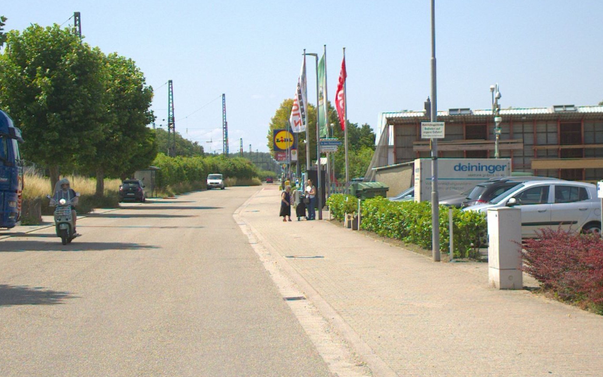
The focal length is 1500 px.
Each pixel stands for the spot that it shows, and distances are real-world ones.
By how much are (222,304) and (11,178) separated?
26.0m

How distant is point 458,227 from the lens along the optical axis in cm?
2838

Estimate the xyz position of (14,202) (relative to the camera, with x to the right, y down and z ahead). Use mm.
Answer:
(-8372, 404, 43698)

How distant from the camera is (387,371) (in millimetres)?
11830

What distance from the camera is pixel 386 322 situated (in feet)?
51.6

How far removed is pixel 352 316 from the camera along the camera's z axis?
16.5 meters

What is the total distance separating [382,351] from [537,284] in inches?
322

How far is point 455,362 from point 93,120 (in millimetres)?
60436

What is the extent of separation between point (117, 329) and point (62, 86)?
5559 centimetres

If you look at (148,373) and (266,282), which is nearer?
(148,373)

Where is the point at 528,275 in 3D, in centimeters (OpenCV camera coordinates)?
(308, 117, 2038)

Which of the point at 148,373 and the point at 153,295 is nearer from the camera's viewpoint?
the point at 148,373

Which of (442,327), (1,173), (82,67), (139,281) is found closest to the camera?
(442,327)

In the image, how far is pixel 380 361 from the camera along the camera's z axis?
12495mm

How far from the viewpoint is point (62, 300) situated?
1908 cm

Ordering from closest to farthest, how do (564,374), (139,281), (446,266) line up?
(564,374) → (139,281) → (446,266)

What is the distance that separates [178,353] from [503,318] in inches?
169

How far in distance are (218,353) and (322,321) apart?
317 cm

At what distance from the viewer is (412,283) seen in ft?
72.1

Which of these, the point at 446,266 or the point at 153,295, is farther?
the point at 446,266

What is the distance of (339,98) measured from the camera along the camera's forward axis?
74.3 metres

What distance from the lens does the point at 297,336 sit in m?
15.0

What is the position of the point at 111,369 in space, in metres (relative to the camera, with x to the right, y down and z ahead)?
(-1.56, 1.47, 12.22)
